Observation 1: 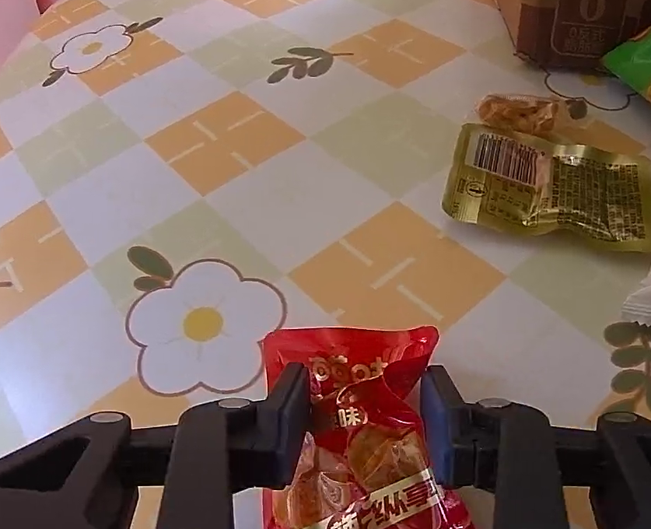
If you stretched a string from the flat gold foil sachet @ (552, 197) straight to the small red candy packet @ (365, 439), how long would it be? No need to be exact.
137 mm

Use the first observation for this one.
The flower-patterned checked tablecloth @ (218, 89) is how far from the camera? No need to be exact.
293 mm

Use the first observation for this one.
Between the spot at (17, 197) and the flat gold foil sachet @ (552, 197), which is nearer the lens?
The flat gold foil sachet @ (552, 197)

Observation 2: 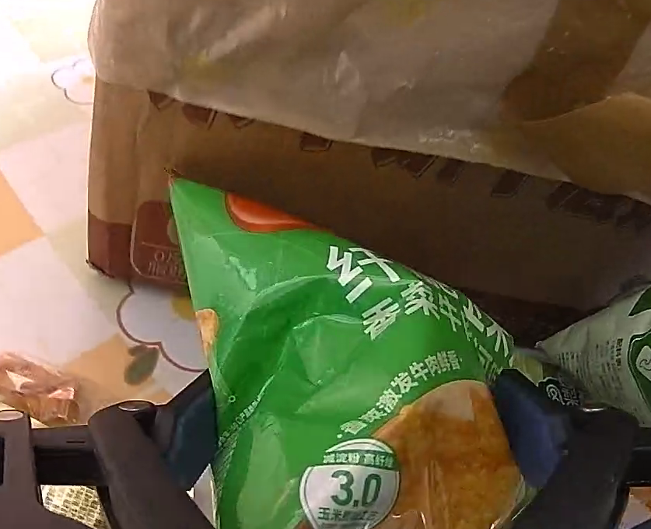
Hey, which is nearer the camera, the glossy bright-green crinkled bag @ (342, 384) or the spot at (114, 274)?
The glossy bright-green crinkled bag @ (342, 384)

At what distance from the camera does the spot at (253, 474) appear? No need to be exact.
110 mm

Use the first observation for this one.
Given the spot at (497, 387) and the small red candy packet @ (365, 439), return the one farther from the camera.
The spot at (497, 387)

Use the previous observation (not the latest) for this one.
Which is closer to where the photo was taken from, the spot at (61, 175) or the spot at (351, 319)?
The spot at (351, 319)

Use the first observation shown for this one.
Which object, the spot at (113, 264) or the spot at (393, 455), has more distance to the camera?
The spot at (113, 264)

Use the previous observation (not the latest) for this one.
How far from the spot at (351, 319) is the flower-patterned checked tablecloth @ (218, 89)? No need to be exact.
160 mm

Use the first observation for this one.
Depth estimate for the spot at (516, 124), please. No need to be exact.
248 mm

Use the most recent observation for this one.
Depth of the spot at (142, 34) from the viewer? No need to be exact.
136 mm

